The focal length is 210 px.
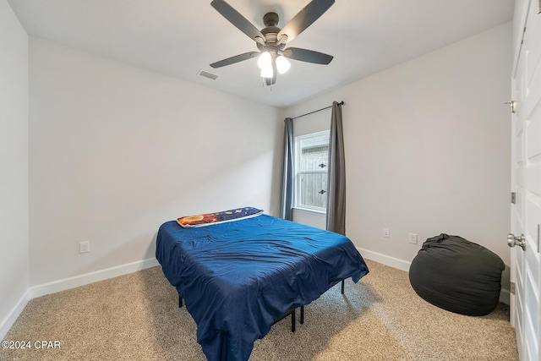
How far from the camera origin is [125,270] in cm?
252

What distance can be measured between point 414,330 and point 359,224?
150 cm

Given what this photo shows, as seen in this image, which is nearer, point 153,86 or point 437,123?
point 437,123

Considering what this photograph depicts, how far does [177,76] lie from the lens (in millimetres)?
2840

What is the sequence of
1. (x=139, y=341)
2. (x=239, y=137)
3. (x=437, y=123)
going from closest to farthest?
(x=139, y=341) < (x=437, y=123) < (x=239, y=137)

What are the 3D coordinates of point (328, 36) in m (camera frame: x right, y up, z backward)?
(0.55, 1.36, -2.04)

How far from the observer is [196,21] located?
184 centimetres

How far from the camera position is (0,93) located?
1.53 metres

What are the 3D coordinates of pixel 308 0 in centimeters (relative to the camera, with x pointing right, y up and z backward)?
(29, 136, -162)

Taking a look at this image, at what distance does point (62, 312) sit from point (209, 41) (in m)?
2.74

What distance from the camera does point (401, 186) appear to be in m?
2.58

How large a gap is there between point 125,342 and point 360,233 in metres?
2.74

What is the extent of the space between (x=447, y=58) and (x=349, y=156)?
1.44 metres

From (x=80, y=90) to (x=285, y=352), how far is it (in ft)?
10.0

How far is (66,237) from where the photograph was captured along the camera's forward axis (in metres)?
2.20

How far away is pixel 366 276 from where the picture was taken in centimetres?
241

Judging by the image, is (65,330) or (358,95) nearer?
(65,330)

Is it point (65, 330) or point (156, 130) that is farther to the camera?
point (156, 130)

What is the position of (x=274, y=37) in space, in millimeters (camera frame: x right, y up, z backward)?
(29, 1095, -1645)

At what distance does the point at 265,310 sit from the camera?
49.3 inches

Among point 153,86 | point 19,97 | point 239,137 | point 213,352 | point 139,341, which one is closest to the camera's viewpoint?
point 213,352

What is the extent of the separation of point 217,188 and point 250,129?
116 centimetres

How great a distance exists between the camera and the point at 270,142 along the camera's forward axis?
3.96 m
